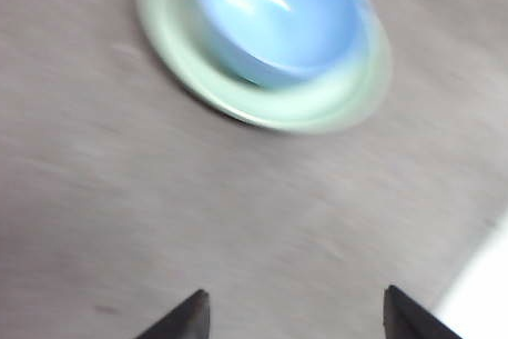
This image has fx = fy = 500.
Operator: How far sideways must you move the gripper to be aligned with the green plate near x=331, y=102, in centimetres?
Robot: 2.6 cm to the right.
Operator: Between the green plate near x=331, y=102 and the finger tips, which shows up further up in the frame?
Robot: The green plate near x=331, y=102.
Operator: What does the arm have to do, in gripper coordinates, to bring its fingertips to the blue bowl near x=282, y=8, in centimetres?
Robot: 1.6 cm to the left, 5.8 cm up, 36.8 cm forward.
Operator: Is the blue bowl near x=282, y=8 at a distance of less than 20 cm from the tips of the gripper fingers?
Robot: No.
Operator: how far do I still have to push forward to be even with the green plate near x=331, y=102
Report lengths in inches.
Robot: 12.5 in.
